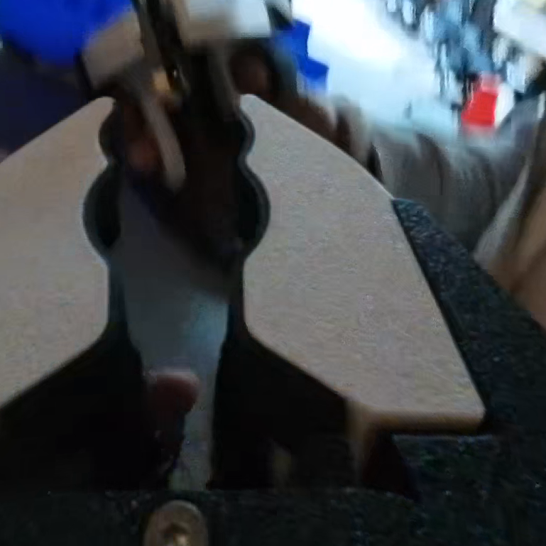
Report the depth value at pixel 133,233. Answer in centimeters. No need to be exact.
34 cm
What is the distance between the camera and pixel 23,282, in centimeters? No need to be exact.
8 cm
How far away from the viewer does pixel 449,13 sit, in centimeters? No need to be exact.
422 cm
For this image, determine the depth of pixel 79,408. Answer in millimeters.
73 mm
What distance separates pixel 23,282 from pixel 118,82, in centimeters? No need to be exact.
11 cm
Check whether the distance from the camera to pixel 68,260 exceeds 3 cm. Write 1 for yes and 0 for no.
1
